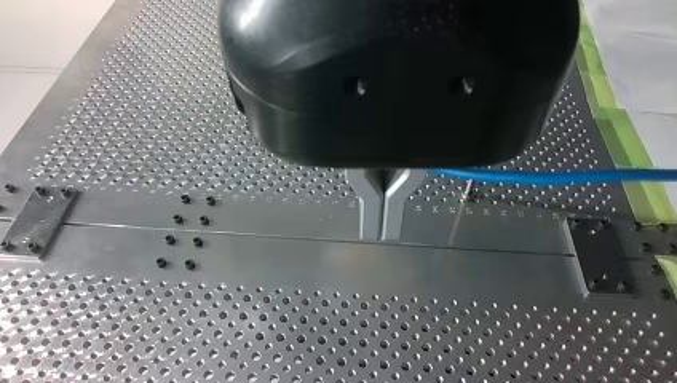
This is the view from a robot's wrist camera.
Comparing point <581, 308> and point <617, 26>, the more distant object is point <617, 26>.
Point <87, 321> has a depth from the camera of 0.475 m.
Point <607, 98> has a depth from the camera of 0.720 m.
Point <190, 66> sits 0.754 m from the camera.
